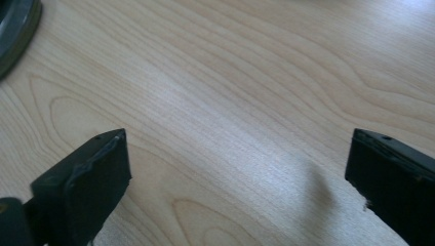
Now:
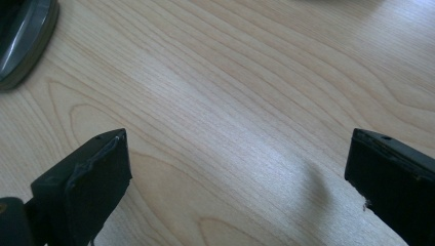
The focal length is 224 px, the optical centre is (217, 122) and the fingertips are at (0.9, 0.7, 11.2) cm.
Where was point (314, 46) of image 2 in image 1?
[305, 46]
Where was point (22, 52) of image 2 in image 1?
[2, 49]
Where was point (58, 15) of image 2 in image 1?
[41, 15]
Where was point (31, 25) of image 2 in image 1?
[11, 24]
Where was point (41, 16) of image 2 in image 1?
[22, 16]
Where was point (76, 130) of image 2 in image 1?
[55, 121]
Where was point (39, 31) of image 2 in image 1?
[20, 30]
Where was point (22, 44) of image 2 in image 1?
[1, 42]
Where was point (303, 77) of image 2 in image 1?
[296, 78]
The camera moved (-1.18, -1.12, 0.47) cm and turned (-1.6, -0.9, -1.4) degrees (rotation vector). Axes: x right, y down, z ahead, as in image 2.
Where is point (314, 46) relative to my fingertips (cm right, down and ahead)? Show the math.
In image 1: (305, 46)
Lens distortion: small
With the camera's turn undone = (305, 46) rotated by (1.6, 0.9, 1.4) degrees = (312, 41)
Parallax in y = 41 - 46 = -5 px, too small to triangulate
Depth by eye: about 14.6 cm
Right of the camera = (x - centre x) * depth / focal length = (314 - 217) * 14.6 / 224 = 6.3 cm
Down from the camera = (y - centre y) * depth / focal length = (46 - 122) * 14.6 / 224 = -5.0 cm
Offset = (right, down, depth) - fingertips = (6.3, -5.0, 14.6) - (0.9, 0.7, 11.2) = (5.4, -5.7, 3.4) cm
Would the fingertips close on that exact spot? no
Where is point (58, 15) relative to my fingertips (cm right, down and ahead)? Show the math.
In image 1: (41, 15)
Lens distortion: small
With the camera's turn undone = (41, 15) rotated by (1.6, 0.9, 1.4) degrees = (47, 4)
Parallax in x = 47 - 58 = -11 px
Pixels from centre = 47 - 217 = -170 px
Depth = (focal length * move right - pixels from centre * move ahead) / parallax = (224 * (-1.18) - (-170) * 0.47) / (-11) = (-264.32 - (-79.9)) / (-11) = -184.42 / (-11) = 16.8 cm
Right of the camera = (x - centre x) * depth / focal length = (58 - 217) * 16.8 / 224 = -11.9 cm
Down from the camera = (y - centre y) * depth / focal length = (15 - 122) * 16.8 / 224 = -8.0 cm
Offset = (right, down, depth) - fingertips = (-11.9, -8.0, 16.8) - (0.9, 0.7, 11.2) = (-12.8, -8.7, 5.6) cm
Would the fingertips close on that exact spot? no
